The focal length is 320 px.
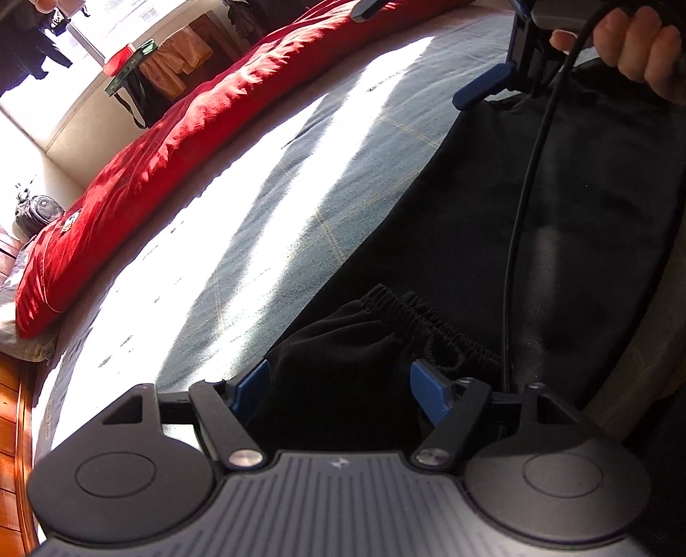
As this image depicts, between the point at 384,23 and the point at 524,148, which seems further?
the point at 384,23

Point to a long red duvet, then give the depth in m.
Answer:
(192, 124), 0.595 m

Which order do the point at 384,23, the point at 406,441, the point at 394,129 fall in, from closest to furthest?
the point at 406,441, the point at 394,129, the point at 384,23

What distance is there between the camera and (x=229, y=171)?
56.1 cm

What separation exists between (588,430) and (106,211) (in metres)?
0.88

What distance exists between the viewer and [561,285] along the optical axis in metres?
0.20

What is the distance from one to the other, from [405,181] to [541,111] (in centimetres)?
19.7

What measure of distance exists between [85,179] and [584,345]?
2791 millimetres

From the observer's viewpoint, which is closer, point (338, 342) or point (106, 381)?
point (338, 342)

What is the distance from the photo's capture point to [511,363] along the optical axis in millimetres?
195

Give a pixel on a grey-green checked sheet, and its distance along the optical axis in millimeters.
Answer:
(343, 171), 389 millimeters

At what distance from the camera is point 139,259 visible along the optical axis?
1.888 feet

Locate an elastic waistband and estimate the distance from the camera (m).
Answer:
(428, 317), 0.216 m

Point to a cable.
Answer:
[523,214]

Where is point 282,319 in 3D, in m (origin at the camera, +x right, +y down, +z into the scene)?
(-0.057, 0.029, 0.313)

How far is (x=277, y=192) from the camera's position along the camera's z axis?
43.5 centimetres

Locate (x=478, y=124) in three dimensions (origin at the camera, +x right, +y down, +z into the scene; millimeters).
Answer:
(154, -185, 299)

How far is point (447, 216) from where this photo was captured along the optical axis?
0.27 m

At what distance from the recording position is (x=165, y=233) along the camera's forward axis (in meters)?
0.57

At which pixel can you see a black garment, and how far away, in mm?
[579,205], 217 mm

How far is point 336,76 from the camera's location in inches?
22.88

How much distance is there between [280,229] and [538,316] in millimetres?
301
